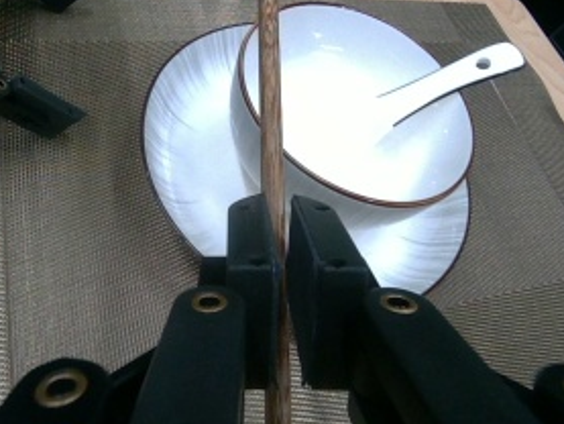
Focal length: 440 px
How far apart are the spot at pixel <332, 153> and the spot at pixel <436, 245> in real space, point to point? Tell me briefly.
Approximately 7.5 cm.

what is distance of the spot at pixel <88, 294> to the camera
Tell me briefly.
Approximately 19.3 cm.

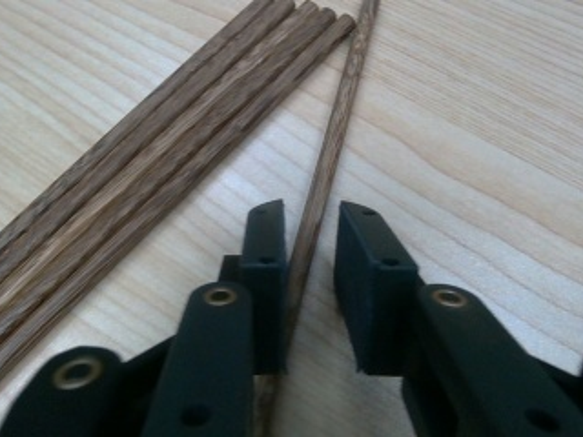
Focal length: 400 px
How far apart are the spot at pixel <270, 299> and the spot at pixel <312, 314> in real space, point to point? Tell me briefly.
Approximately 3.7 cm.

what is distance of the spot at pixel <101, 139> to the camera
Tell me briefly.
Approximately 12.0 cm.

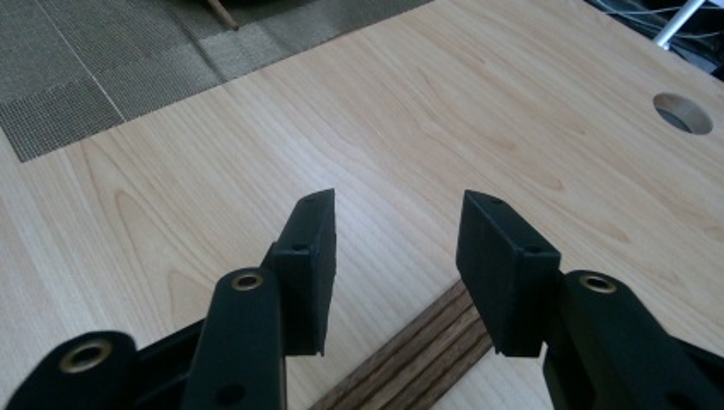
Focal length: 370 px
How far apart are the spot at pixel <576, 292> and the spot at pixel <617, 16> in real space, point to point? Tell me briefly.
Approximately 200.9 cm.

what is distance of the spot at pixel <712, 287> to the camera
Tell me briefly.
Approximately 22.4 cm.

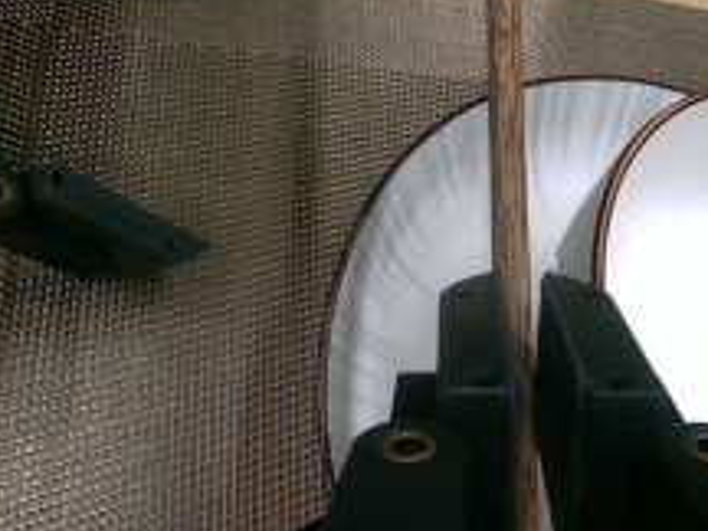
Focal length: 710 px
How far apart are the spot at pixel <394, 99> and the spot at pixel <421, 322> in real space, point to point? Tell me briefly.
Approximately 7.4 cm.

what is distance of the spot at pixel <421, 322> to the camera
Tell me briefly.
Approximately 17.2 cm.

